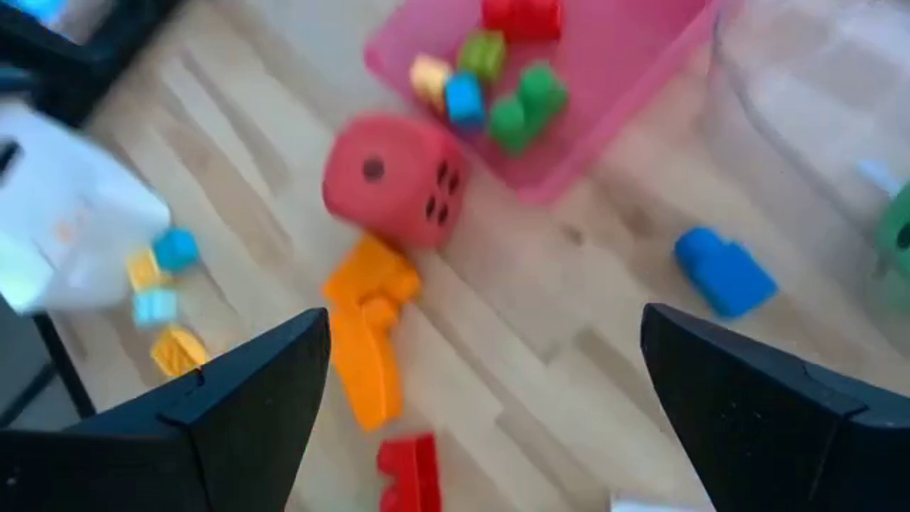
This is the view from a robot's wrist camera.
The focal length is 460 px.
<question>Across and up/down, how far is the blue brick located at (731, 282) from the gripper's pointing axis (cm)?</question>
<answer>The gripper should go 15.9cm right and 5.9cm down.</answer>
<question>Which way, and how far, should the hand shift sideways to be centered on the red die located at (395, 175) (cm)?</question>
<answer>5.0cm left, more or less.</answer>
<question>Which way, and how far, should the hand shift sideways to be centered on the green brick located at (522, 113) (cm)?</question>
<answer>3.9cm right, more or less.</answer>
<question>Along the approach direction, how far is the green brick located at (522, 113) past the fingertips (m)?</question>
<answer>About 0.258m along the axis.</answer>
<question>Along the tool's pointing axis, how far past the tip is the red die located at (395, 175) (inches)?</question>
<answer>About 8.5in along the axis.</answer>
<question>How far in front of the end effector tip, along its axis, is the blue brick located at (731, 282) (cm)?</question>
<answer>Around 16.2cm to go.</answer>
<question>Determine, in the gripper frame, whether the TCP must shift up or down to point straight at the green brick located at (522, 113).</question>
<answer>It's up.</answer>
